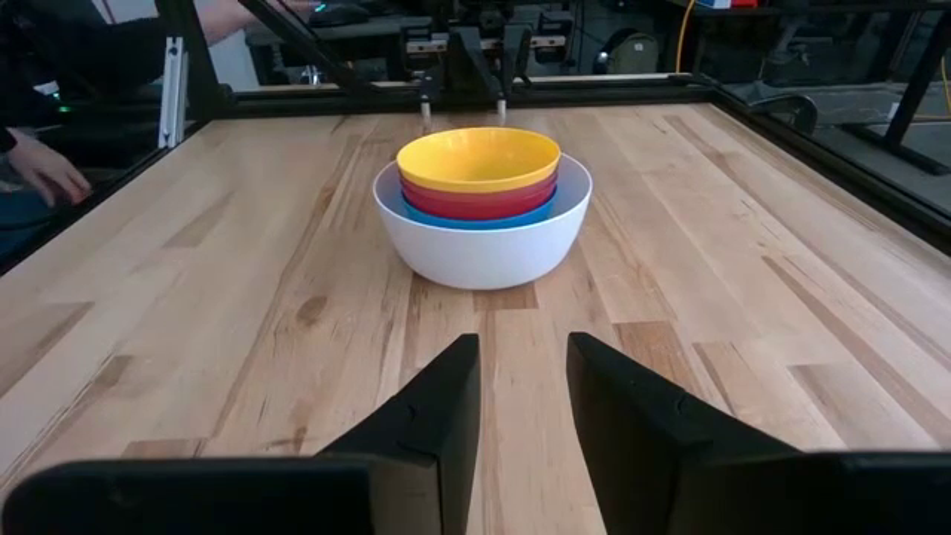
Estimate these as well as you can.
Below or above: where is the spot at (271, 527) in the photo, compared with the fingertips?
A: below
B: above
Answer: A
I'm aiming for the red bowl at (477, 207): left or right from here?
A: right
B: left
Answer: B
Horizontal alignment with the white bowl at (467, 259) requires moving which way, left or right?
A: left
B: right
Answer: A
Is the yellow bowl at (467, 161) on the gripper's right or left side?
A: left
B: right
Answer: A
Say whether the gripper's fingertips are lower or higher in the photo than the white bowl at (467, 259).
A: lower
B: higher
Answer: A
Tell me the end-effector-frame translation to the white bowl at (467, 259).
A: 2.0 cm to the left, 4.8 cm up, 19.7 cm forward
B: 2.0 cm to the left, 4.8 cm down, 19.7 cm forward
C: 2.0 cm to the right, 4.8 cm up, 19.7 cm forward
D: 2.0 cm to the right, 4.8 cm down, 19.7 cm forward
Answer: B
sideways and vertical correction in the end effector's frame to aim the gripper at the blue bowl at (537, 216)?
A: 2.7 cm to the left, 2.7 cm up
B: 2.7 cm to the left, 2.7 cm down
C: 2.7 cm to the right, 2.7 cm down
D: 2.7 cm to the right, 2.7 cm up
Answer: C
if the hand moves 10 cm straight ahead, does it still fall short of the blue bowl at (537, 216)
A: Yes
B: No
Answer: A
